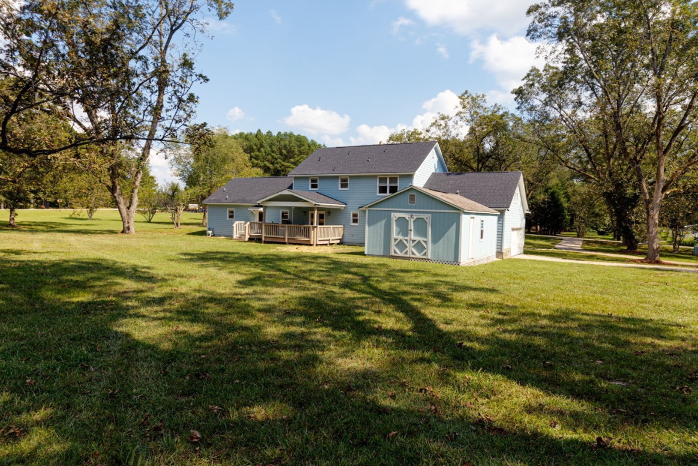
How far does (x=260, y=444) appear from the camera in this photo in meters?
3.42

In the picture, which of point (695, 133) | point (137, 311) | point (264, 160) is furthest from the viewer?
point (264, 160)

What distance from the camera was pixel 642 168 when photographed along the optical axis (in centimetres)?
2792

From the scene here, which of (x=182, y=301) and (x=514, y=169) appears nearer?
(x=182, y=301)

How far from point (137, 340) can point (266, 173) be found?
73057 mm

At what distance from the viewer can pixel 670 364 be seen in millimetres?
5580

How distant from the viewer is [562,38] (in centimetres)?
2250

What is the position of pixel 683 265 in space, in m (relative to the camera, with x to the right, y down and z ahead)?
(19.12, 1.80, 20.32)

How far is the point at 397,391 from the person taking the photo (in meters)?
4.48

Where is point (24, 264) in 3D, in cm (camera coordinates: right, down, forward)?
(-1028, 98, 1196)

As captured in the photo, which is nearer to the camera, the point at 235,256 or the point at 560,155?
the point at 235,256

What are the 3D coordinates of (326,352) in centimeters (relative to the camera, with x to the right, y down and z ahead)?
(-34, 183, 568)

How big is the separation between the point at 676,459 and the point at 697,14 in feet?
79.6

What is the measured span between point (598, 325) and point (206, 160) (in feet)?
154

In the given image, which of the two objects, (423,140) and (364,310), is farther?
(423,140)

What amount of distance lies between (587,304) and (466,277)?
4301mm

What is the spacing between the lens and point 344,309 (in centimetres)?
825

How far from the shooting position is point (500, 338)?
21.4 ft

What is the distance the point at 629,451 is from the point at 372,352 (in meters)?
3.24

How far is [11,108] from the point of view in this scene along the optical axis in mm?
8699

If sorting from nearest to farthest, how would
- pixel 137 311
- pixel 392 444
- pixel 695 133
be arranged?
pixel 392 444 → pixel 137 311 → pixel 695 133

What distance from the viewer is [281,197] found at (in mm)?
26741

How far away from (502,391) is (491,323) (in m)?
2.99
